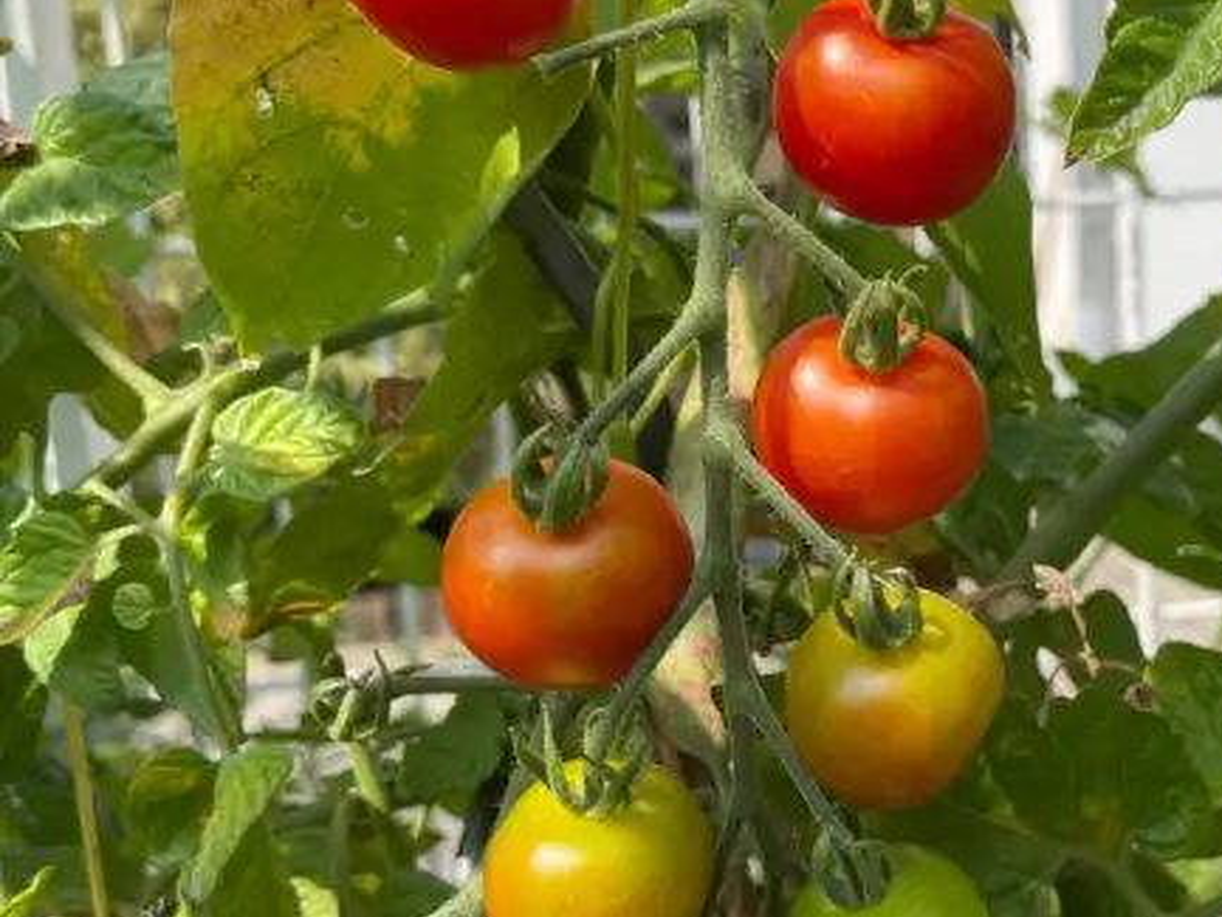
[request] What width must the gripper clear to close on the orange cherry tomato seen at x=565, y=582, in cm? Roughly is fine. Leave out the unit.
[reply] 3
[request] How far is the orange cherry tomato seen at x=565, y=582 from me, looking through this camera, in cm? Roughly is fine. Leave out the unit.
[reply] 32
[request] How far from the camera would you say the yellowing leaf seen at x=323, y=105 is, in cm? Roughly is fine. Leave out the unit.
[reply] 36
